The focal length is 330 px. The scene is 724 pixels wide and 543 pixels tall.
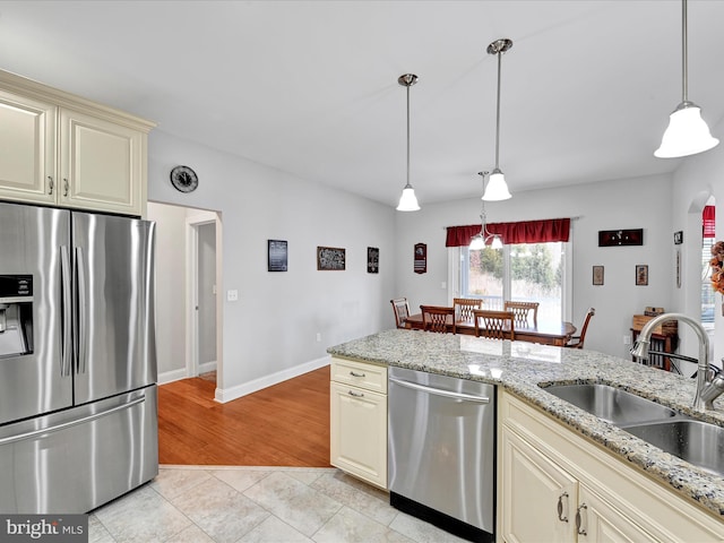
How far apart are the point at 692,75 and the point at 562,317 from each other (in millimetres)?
3525

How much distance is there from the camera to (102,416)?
202 cm

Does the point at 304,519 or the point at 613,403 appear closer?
the point at 613,403

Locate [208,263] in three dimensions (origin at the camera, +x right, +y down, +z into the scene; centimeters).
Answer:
(-208, -12, 453)

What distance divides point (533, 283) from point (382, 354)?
4.08 meters

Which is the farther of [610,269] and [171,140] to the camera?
[610,269]

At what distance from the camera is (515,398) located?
155cm

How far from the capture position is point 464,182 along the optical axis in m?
4.74

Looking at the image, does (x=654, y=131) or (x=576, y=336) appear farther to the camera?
(x=576, y=336)

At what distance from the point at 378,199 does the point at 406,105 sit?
333 centimetres

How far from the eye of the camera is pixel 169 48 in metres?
1.90

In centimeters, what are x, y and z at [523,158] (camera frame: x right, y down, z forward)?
(181, -127, 376)

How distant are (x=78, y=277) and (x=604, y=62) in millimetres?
3362

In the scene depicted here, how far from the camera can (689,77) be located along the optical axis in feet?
7.23

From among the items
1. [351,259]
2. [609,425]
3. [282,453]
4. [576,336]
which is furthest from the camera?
[351,259]

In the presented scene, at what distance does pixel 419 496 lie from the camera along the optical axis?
1.89m

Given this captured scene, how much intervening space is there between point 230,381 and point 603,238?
17.2 ft

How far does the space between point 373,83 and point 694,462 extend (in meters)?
2.49

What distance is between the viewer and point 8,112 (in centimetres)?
173

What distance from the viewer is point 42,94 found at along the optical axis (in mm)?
1815

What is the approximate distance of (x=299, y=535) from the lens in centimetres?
181

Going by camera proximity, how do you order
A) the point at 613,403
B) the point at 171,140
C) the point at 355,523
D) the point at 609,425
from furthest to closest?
the point at 171,140 > the point at 355,523 > the point at 613,403 > the point at 609,425

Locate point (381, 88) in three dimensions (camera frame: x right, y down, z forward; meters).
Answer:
(0.14, -1.28, 2.33)
